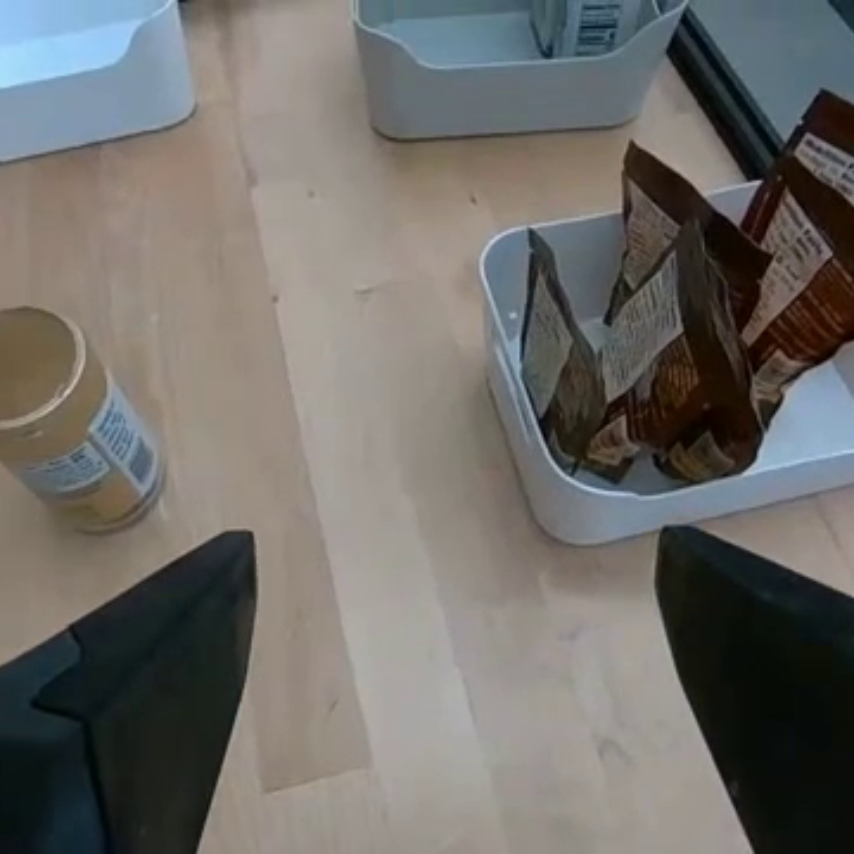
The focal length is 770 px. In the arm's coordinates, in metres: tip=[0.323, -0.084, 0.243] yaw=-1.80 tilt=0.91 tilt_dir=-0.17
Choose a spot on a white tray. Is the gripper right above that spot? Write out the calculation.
White tray: at (463, 81)
Where the gripper would land: (448, 783)
Gap right in the picture ≈ 0.023 m
Gap up in the picture ≈ 0.367 m
Picture right, in the arm's axes = (cos(yaw), sin(yaw)) = (cos(-1.80), sin(-1.80)) = (-0.227, -0.974)
Picture up, in the arm's axes = (-sin(yaw), cos(yaw)) = (0.974, -0.227)
Move = gap right × picture right + gap up × picture up = 0.023 × (-0.227, -0.974) + 0.367 × (0.974, -0.227) = (0.352, -0.106) m
New position = tip + move = (0.323, -0.084) + (0.352, -0.106) = (0.675, -0.190) m
Length of the move = √(0.352² + (-0.106)²) = 0.368 m
Lined up (within 0.02 m)? 0.368 ≥ 0.02, so no
